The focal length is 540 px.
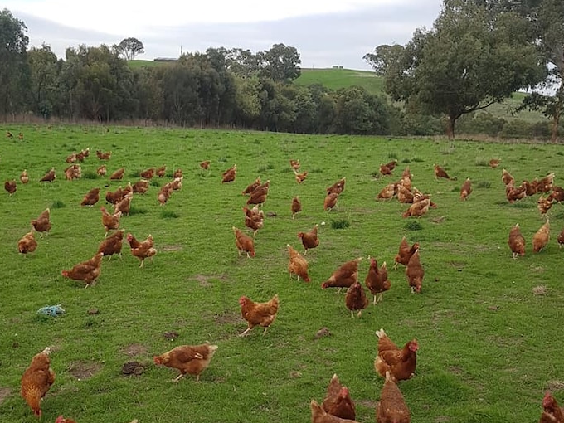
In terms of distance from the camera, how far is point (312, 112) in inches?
2673

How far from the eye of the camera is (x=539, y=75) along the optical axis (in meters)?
42.8

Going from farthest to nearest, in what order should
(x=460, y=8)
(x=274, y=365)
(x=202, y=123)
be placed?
(x=202, y=123) → (x=460, y=8) → (x=274, y=365)

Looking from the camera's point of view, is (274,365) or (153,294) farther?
(153,294)

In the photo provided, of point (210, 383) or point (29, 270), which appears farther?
point (29, 270)

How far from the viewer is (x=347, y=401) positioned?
228 inches

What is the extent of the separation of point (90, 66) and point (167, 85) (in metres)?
8.51

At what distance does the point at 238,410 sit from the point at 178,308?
10.7ft

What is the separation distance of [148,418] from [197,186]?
15.0m

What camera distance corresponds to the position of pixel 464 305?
9.35 meters

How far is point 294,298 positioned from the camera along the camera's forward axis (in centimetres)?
974

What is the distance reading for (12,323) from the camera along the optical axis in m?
8.71

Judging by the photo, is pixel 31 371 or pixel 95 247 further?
pixel 95 247

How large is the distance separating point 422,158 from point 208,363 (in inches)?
891

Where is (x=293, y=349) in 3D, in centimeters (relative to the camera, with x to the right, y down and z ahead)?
(16, 202, 788)

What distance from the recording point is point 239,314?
29.8ft

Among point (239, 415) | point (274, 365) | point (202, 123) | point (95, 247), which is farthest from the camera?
point (202, 123)

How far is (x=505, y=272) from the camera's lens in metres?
11.0

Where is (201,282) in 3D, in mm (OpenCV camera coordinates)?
(-1584, 1389, 10571)

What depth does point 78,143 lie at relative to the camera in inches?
1273

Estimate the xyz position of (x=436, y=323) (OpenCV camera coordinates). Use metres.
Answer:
(2.48, 1.80, 8.65)

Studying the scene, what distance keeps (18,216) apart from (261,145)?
19.3 metres

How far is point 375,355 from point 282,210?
31.4ft
